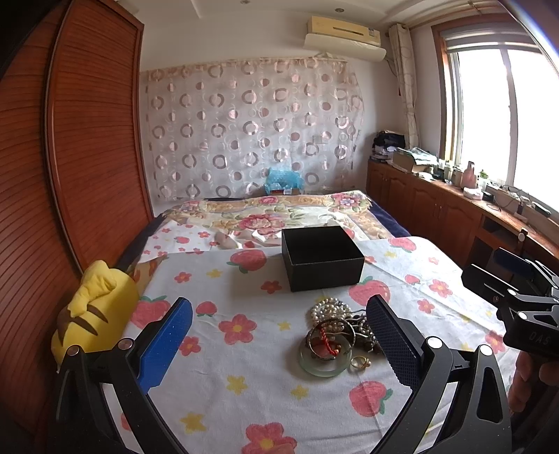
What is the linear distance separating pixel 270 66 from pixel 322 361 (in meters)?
2.298

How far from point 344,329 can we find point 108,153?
1.149 metres

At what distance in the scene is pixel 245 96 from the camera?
1740 mm

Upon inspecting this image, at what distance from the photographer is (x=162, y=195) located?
2.069 m

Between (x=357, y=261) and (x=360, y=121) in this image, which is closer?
(x=357, y=261)

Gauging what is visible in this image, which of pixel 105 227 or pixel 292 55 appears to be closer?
pixel 105 227

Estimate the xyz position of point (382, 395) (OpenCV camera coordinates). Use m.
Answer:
(0.121, 0.186, 0.180)

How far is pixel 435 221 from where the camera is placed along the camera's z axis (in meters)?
1.315

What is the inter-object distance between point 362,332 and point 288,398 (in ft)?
0.423

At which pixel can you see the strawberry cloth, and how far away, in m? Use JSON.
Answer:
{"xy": [245, 367], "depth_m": 0.231}

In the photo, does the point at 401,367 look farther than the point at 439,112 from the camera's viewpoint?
No

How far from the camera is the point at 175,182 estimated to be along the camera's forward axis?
6.685 ft

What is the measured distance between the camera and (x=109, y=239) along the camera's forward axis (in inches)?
30.22

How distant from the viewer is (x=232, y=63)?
5.090 feet

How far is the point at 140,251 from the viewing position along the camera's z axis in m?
0.816

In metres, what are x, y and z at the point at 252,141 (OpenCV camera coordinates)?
(-0.266, -0.955, 1.976)

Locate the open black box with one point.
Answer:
(323, 257)

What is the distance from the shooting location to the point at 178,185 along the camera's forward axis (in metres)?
2.057

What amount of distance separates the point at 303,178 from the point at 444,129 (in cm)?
158.2
